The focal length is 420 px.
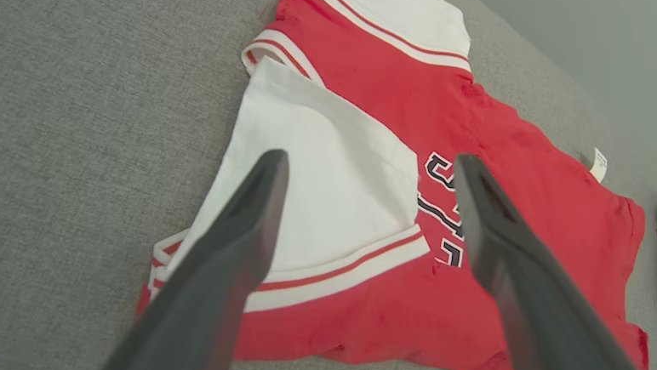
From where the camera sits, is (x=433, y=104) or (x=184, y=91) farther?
(x=433, y=104)

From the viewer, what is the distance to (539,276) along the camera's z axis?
2.72 inches

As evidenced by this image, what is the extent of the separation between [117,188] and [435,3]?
29.0cm

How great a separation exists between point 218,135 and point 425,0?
23.0 centimetres

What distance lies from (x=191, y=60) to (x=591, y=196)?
15.40 inches

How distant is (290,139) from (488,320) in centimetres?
16.8

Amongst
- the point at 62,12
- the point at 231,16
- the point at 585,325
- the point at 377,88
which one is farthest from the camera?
the point at 377,88

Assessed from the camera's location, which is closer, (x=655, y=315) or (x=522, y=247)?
(x=522, y=247)

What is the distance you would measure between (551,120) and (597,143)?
10.1cm

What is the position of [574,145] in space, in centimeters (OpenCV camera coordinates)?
(26.4, -4.1, 42.5)

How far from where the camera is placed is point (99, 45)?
0.20 meters

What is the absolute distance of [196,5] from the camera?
23.2 centimetres

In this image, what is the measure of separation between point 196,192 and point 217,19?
0.334 feet

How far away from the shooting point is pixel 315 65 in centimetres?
24.9

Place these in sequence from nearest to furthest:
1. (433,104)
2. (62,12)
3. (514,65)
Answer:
(62,12) → (433,104) → (514,65)

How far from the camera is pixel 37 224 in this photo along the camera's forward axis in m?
0.18

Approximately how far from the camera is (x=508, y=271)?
0.239 ft

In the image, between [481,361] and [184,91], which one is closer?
[184,91]

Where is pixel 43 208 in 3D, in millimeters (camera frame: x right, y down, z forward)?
(-120, 10, 184)

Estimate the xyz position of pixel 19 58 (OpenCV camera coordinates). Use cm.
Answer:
(-13.8, -5.7, 18.7)

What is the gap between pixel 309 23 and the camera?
255 mm

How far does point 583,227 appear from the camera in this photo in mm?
384

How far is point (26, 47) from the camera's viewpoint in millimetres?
189
